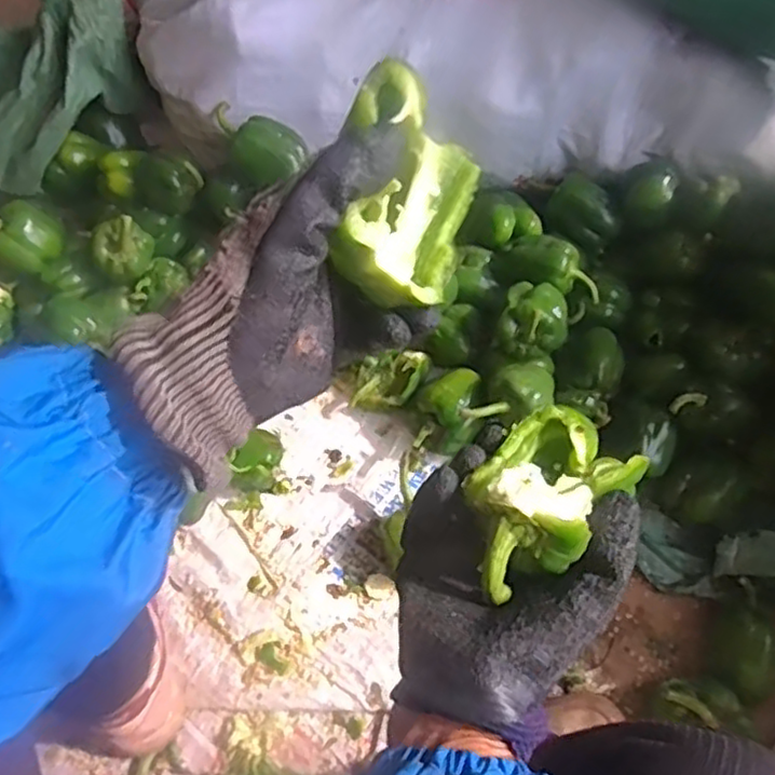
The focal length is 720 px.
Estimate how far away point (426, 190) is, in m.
0.273
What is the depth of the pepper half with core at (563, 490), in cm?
35.0
